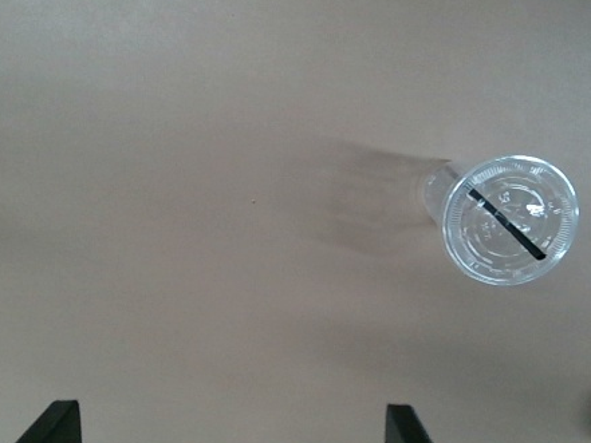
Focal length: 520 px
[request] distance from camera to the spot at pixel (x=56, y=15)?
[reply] 0.481 m
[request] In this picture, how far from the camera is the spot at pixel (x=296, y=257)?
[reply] 0.535 m
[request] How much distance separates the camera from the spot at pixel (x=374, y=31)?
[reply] 0.489 m
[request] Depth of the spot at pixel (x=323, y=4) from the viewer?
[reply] 0.484 m
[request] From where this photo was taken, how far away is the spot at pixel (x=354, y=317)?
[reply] 0.550 m
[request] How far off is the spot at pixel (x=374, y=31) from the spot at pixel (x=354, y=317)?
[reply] 0.286 m
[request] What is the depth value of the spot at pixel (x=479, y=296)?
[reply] 0.547 m
